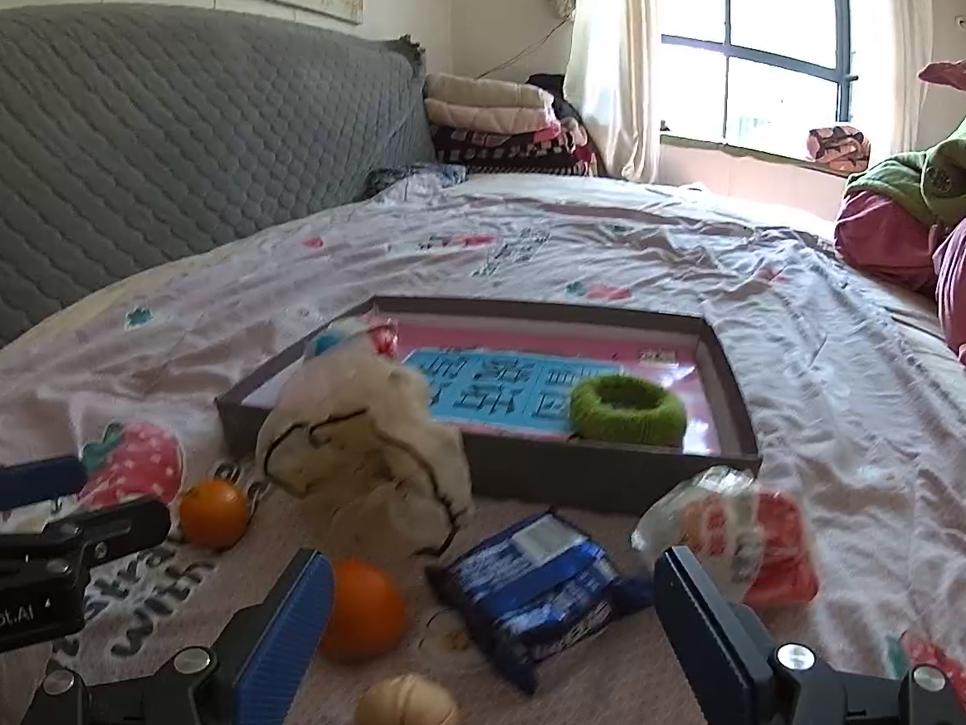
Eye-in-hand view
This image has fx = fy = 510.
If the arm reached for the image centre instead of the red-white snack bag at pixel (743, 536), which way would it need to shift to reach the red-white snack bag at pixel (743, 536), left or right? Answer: right
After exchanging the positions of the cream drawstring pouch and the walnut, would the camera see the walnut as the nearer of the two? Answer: no
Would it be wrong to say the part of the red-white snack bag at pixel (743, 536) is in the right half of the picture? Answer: no
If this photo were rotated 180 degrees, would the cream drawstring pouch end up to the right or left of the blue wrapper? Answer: right
